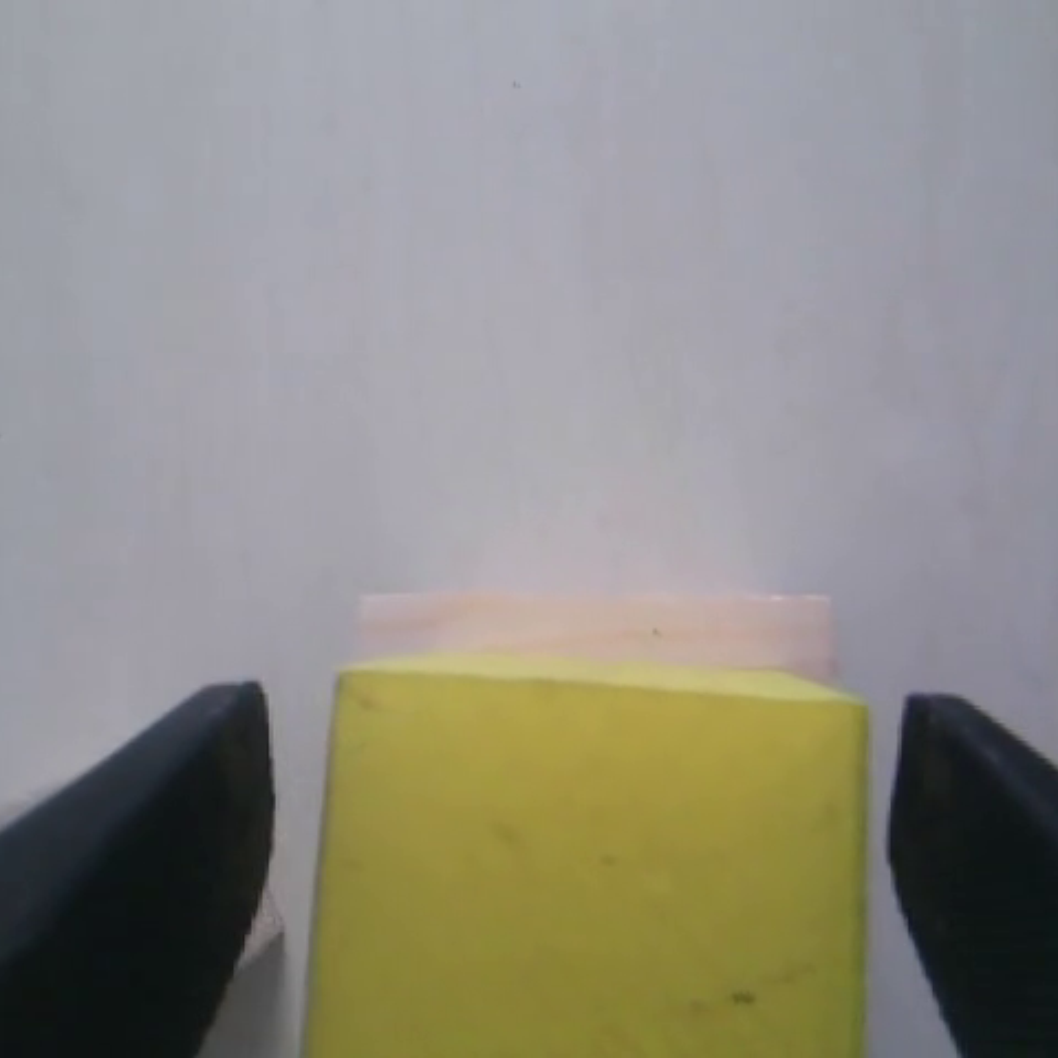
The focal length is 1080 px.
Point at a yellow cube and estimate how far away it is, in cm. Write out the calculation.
Pixel: (589, 858)
Edge pixels: (322, 856), (865, 856)
Span in pixels = 865 − 322 = 543 px
Real span ≈ 5.8 cm
Depth = focal length × real span / span in pixels = 1080 × 5.8 / 543 = 11.5 cm
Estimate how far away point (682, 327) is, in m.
0.267
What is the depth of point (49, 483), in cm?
26.5
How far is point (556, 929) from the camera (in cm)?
11.5
